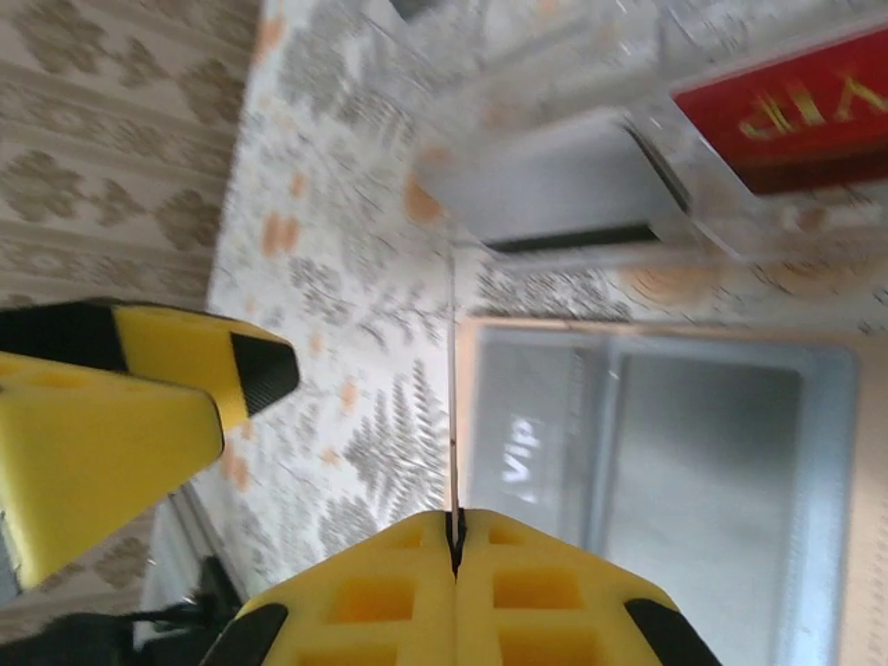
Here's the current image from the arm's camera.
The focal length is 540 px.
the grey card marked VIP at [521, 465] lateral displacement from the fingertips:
right 2.7 centimetres
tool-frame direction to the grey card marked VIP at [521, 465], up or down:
down
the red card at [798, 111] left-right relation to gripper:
right
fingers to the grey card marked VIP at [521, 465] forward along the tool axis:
9.3 centimetres
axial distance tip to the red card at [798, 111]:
5.5 centimetres
